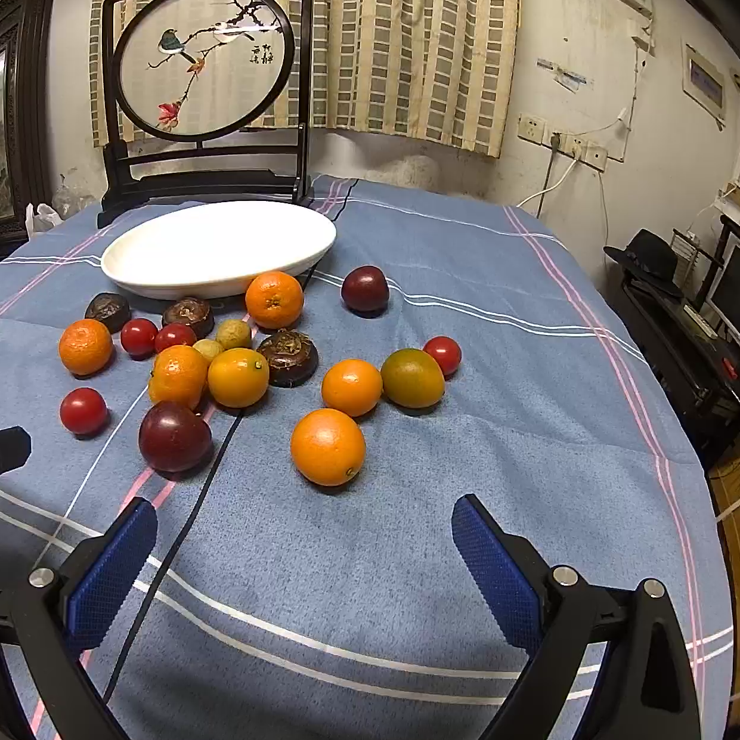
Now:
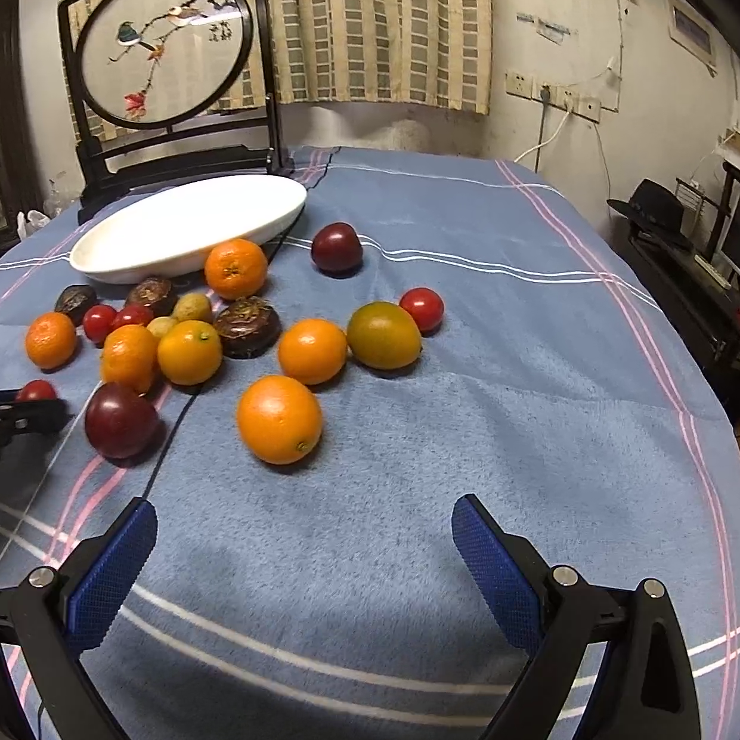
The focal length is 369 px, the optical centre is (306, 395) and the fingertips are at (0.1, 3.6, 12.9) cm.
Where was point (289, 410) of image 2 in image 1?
[342, 440]
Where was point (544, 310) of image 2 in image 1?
[543, 361]
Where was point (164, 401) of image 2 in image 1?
[210, 420]
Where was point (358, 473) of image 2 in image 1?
[391, 496]
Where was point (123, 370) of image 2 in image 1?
[178, 389]
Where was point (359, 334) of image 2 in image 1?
[393, 376]
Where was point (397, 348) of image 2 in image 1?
[425, 391]
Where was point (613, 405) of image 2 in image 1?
[599, 449]
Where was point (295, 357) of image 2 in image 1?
[339, 393]
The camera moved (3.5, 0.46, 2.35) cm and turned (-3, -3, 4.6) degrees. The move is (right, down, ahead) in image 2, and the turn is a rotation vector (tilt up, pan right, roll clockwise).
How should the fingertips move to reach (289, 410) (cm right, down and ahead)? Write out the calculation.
In image 1: (342, 440)
Lens distortion: small
Without the rotation = (342, 440) rotated by (3, 3, -4.6) degrees = (364, 417)
Disparity in x = 364 − 289 = 75 px
Pixels from centre = 364 − 306 = 58 px
Depth = (focal length × move right − pixels from centre × move ahead) ÷ disparity = (369 × 3.5 − 58 × 2.35) ÷ 75 = (1291.5 − 136.3) ÷ 75 = 1155.2 ÷ 75 = 15.4 cm
Right of the camera = (x − centre x) × depth ÷ focal length = (289 − 306) × 15.4 ÷ 369 = -0.7 cm
Down from the camera = (y − centre y) × depth ÷ focal length = (410 − 395) × 15.4 ÷ 369 = 0.6 cm
From the fingertips = (right, down, depth) − fingertips = (-0.7, 0.6, 15.4) − (0.1, 3.6, 12.9) = (-0.8, -3.0, 2.5) cm
Between the fingers? no
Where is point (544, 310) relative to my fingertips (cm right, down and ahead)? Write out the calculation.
In image 1: (543, 361)
Lens distortion: too large to triangulate
Estimated depth ≈ 23.0 cm
Right of the camera ≈ 17.9 cm
Down from the camera ≈ -6.4 cm
From the fingertips = (right, down, depth) − fingertips = (17.9, -6.4, 23.0) − (0.1, 3.6, 12.9) = (17.8, -10.0, 10.1) cm
Between the fingers? no
